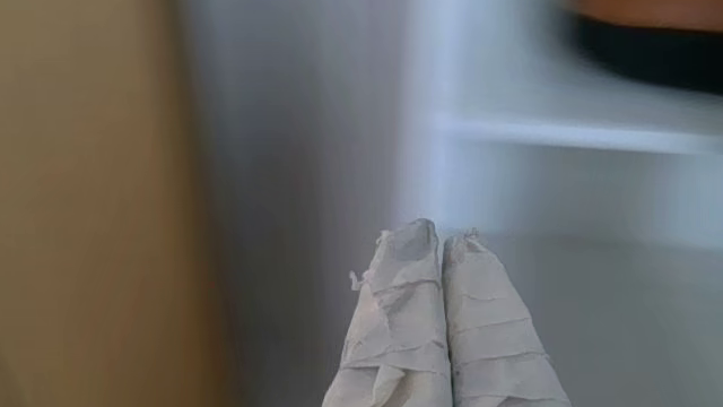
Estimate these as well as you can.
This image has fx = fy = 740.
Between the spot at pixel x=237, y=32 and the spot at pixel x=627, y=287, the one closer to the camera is the spot at pixel x=237, y=32.
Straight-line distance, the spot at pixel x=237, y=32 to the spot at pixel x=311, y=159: 99 mm.
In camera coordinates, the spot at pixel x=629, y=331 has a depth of 1008 mm.
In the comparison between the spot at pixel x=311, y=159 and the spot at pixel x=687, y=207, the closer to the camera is the spot at pixel x=311, y=159.
